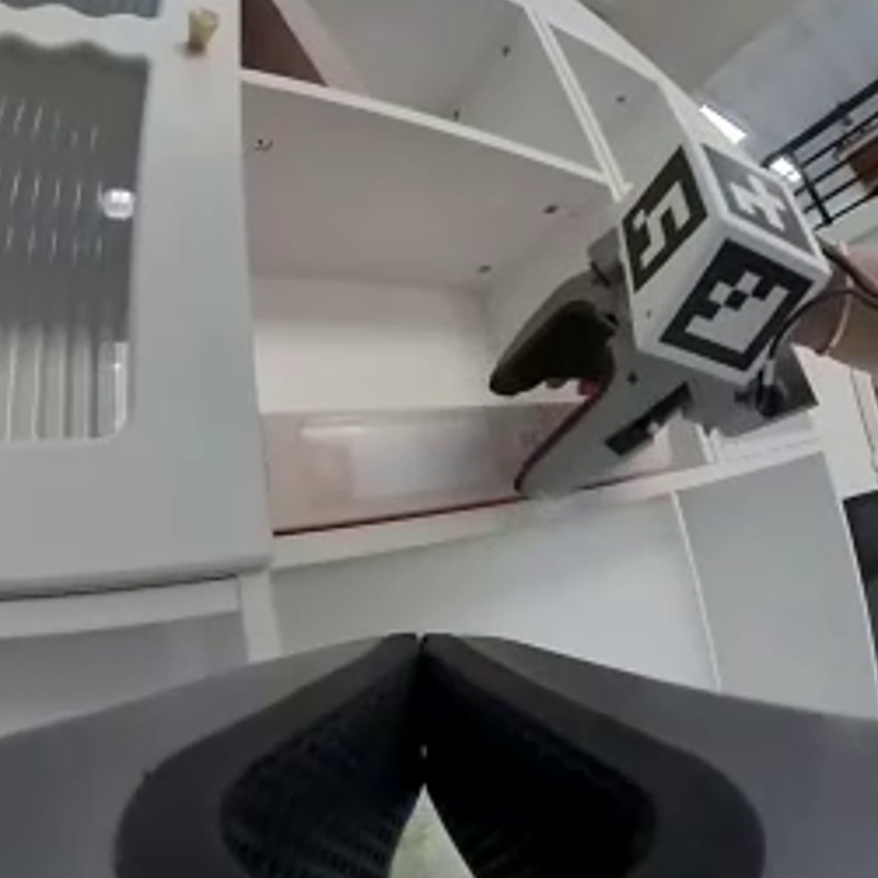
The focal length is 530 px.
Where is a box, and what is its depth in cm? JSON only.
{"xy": [365, 466], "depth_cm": 25.7}
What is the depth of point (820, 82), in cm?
403.5
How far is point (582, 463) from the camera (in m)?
0.271
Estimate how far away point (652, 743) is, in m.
0.063
